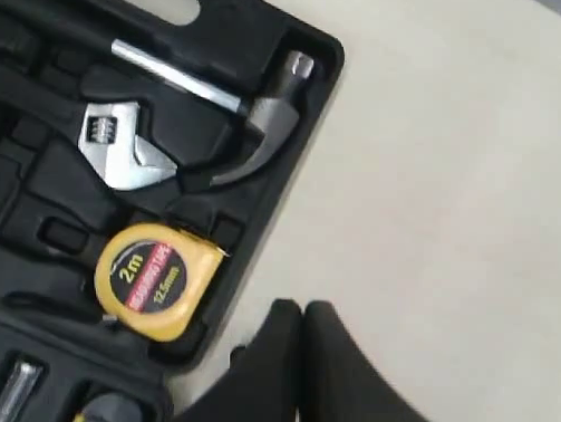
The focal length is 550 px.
Query: From the camera, how far is the hammer at <258, 113>? Answer in inches. Return JSON.
Result: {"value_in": 12.0}
Query: closest to cam between pixel <344, 255> and the tape measure at <145, 279>? Return JSON.
Result: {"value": "tape measure at <145, 279>"}
Query: Give me the range from the camera to the wrench at <116, 146>. Answer in inches. Return JSON.
Result: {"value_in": 11.5}
Query: Looking at this photo, what's the depth of pixel <389, 251>? Answer in inches. Return JSON.
Result: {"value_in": 13.0}
